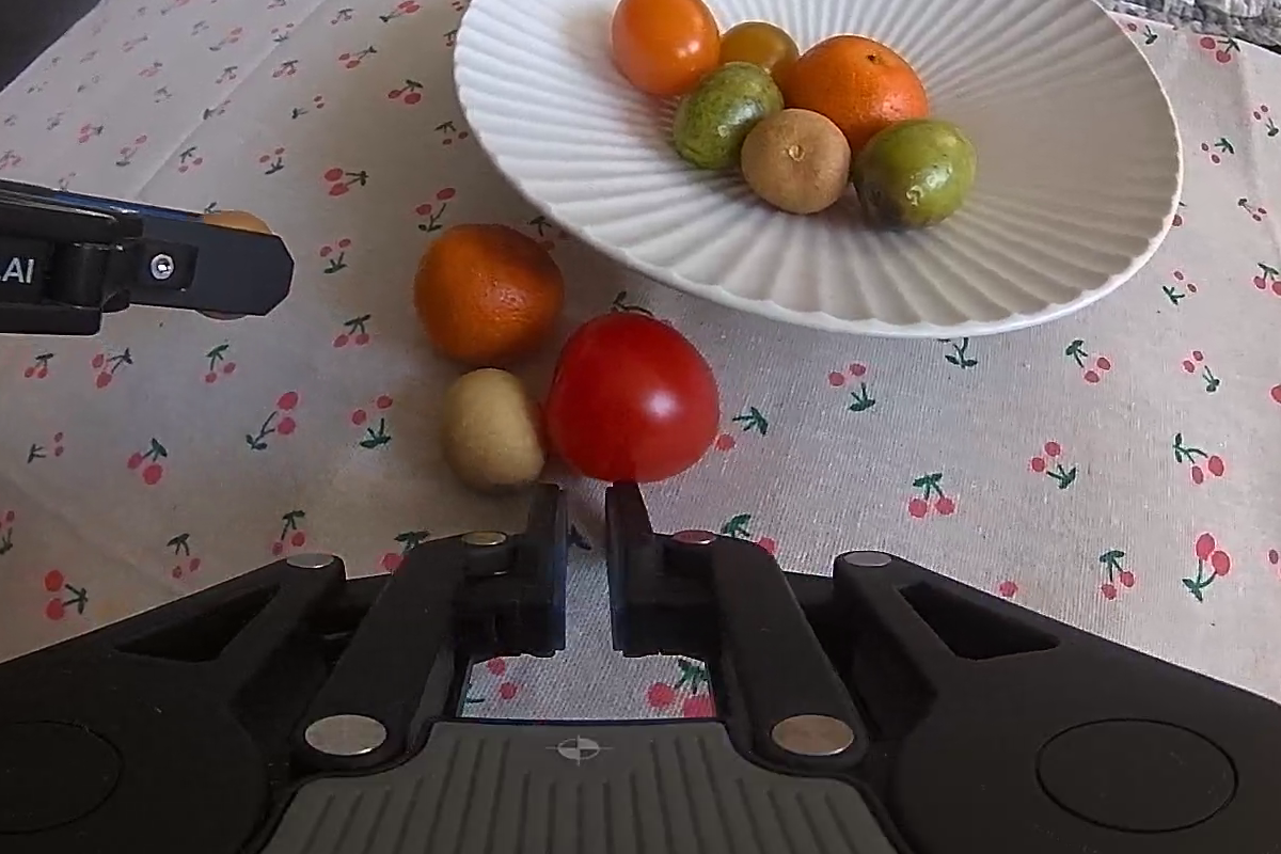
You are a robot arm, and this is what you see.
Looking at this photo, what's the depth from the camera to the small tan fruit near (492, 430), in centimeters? 17.3 centimeters
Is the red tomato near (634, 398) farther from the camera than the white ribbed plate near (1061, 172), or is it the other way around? the white ribbed plate
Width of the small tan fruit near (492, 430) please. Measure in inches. 0.9 inches
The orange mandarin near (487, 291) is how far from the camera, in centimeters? 18.5 centimeters
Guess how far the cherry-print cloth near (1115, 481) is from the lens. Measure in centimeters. 15.9 centimeters
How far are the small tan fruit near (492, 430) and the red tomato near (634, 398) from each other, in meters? 0.034 meters
